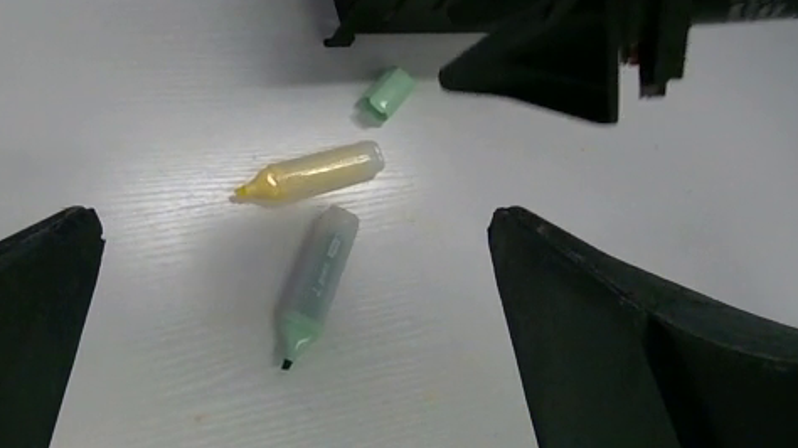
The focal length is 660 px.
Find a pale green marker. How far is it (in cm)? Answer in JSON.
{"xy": [327, 246], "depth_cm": 39.8}
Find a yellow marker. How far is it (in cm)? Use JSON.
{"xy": [320, 172], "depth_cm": 41.6}
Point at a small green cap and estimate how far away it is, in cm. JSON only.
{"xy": [394, 86], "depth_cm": 45.6}
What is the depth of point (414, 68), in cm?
48.9
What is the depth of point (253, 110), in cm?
42.7
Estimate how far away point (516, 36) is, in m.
0.262
